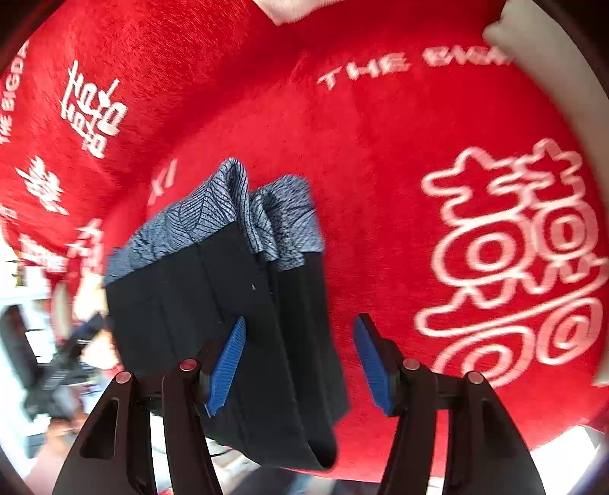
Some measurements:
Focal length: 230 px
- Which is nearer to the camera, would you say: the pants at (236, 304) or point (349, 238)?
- the pants at (236, 304)
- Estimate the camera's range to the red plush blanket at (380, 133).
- 15.9 centimeters
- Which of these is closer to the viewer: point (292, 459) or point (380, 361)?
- point (380, 361)
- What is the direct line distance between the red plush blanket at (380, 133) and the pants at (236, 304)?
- 16.4 centimeters
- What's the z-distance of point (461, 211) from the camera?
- 12.8 centimeters
